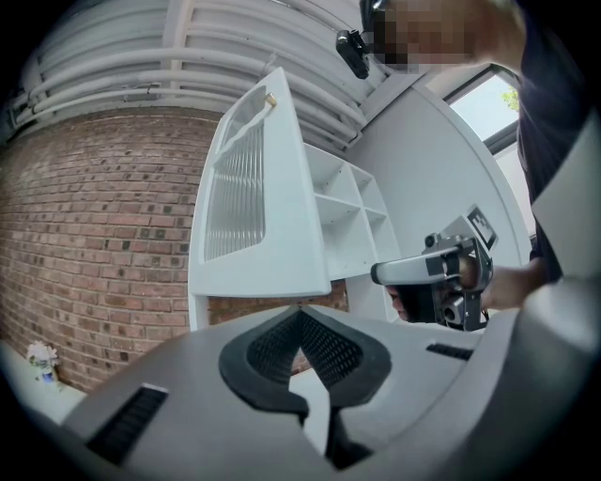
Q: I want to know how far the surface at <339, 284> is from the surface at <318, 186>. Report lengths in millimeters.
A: Approx. 671mm.
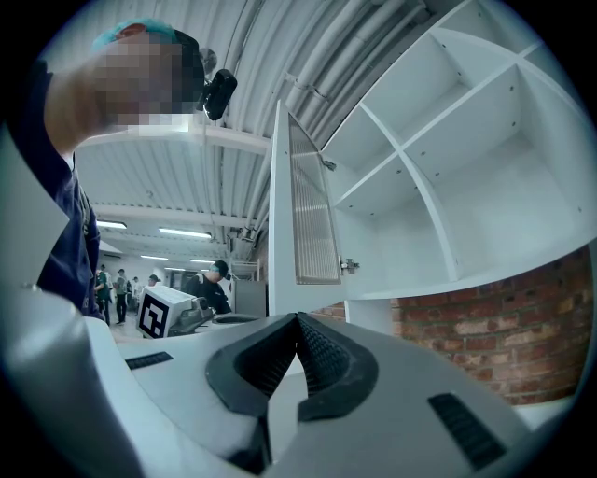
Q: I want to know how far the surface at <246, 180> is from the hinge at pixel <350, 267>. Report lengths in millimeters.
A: Approx. 2122mm.
